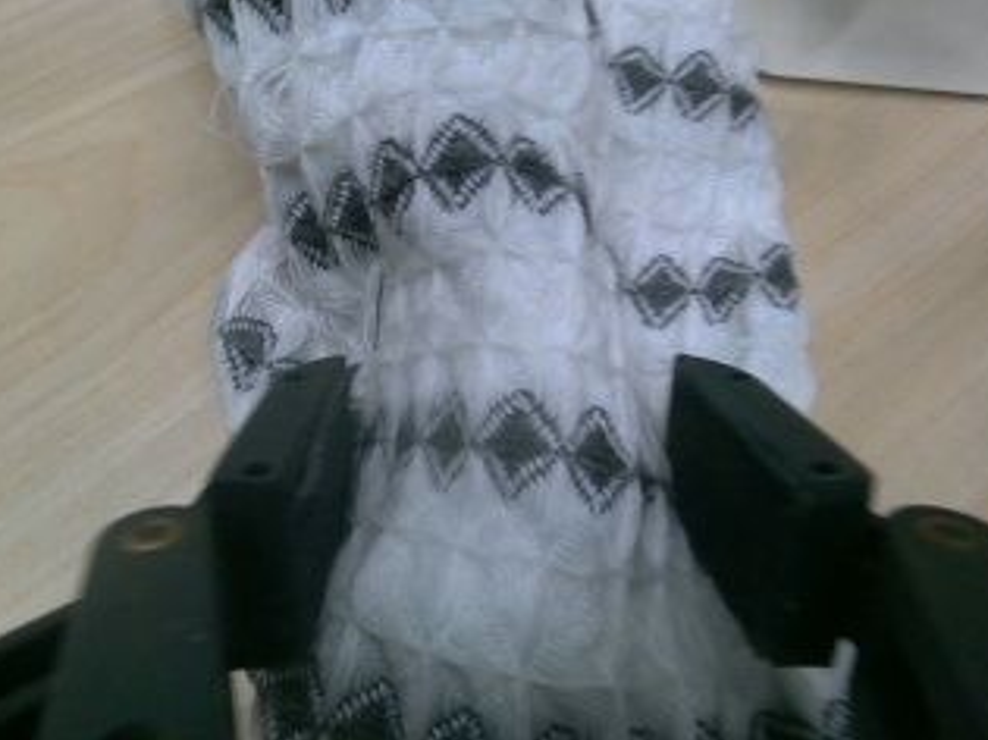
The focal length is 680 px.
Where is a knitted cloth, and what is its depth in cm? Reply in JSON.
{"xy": [522, 239], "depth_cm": 8.7}
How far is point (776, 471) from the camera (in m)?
0.069
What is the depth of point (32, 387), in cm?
11.3
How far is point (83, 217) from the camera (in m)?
0.125
